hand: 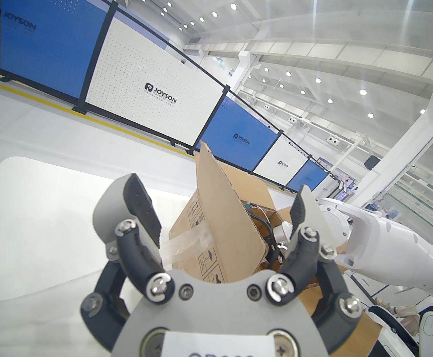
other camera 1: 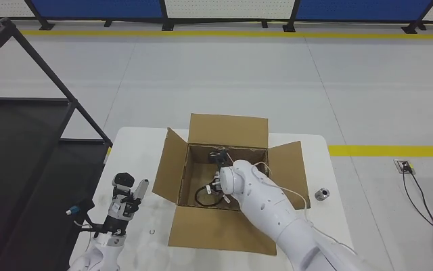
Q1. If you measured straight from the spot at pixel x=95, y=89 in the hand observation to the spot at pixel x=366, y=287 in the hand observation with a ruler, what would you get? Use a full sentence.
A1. The distance of the spot at pixel x=95, y=89 in the hand observation from the spot at pixel x=366, y=287 in the hand observation is about 4.42 m.

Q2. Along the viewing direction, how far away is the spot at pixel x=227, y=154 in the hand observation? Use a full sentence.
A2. The z-distance from the camera to the spot at pixel x=227, y=154 in the hand observation is 2.96 m.

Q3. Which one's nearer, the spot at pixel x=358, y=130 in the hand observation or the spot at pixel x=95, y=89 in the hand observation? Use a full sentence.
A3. Looking at the spot at pixel x=358, y=130 in the hand observation and the spot at pixel x=95, y=89 in the hand observation, what sits nearer the lens is the spot at pixel x=95, y=89 in the hand observation.

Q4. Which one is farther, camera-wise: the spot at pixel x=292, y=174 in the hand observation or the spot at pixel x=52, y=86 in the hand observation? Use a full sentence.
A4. Between the spot at pixel x=52, y=86 in the hand observation and the spot at pixel x=292, y=174 in the hand observation, the one that lies farther from the camera is the spot at pixel x=292, y=174 in the hand observation.

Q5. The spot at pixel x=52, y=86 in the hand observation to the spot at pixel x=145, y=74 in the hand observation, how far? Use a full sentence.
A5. The distance of the spot at pixel x=52, y=86 in the hand observation from the spot at pixel x=145, y=74 in the hand observation is about 0.98 m.

